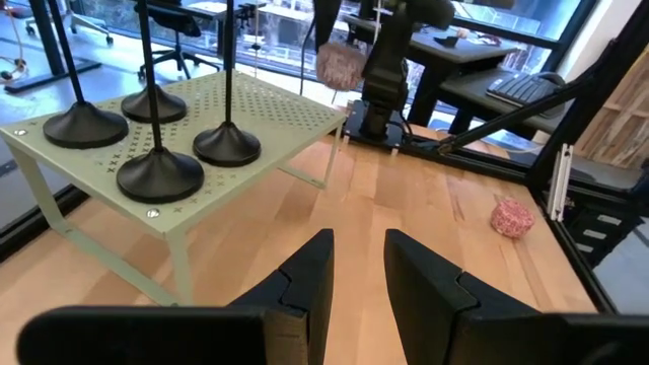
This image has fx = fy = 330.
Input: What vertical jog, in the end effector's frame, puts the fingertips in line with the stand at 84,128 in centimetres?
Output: I'd say 0.2 centimeters up.
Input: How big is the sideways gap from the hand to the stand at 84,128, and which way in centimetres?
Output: For the stand at 84,128: 23.9 centimeters left.
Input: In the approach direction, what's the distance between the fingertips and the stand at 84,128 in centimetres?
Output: Roughly 20.7 centimeters.
